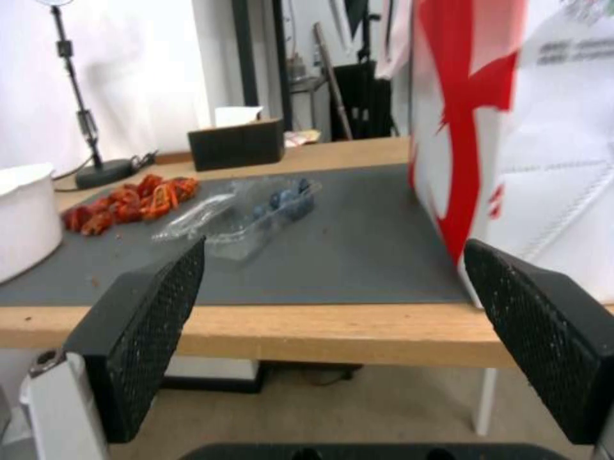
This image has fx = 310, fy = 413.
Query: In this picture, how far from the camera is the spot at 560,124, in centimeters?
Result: Relative to the camera, the spot at 560,124 sits at a depth of 21.9 centimeters.
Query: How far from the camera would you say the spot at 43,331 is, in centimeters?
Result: The distance from the camera to the spot at 43,331 is 33.7 centimeters.
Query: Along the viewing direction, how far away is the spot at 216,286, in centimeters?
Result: The spot at 216,286 sits 36.0 centimeters from the camera.
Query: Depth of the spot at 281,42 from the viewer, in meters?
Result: The spot at 281,42 lies at roughly 1.387 meters from the camera.
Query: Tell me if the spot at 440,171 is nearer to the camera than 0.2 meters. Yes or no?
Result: No.
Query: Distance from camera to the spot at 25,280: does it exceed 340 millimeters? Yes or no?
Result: Yes.
